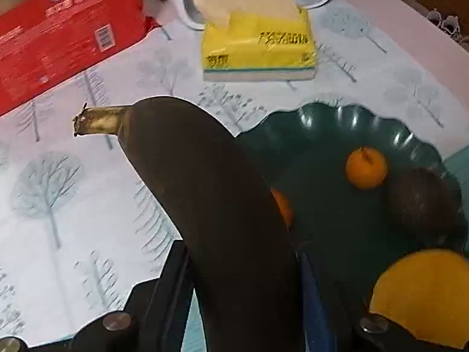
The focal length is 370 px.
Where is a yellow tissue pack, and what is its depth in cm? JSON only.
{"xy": [256, 36], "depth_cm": 40.4}
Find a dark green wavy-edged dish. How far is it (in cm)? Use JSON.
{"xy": [300, 148], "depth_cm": 36.8}
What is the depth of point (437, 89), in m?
0.426
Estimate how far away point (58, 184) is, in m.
0.367
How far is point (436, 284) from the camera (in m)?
0.127
